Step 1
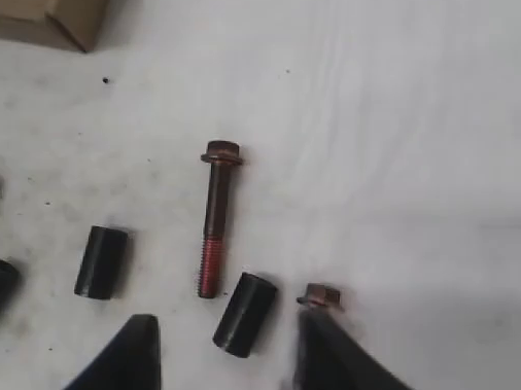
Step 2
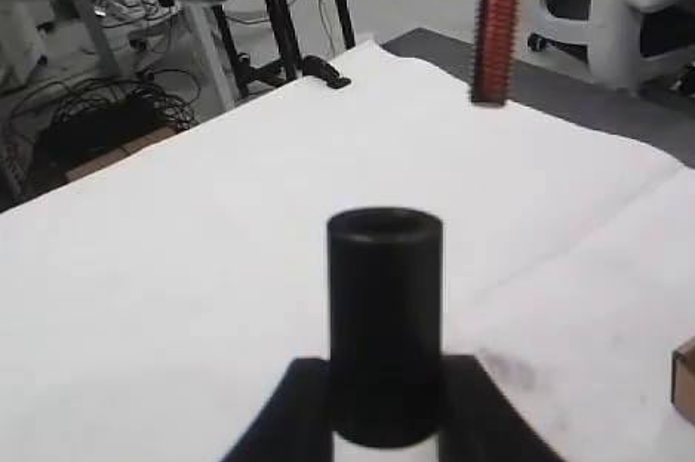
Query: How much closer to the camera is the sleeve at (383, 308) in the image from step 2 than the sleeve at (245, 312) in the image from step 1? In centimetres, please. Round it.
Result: 11 centimeters
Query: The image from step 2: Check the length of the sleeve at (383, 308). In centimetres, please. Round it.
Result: approx. 4 centimeters
